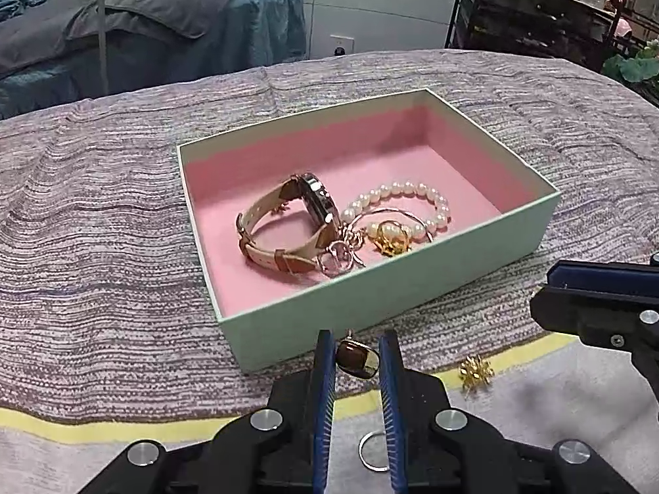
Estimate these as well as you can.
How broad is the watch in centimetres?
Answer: 5.7 cm or so.
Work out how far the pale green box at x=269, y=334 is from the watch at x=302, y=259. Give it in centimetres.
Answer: ~5.8 cm
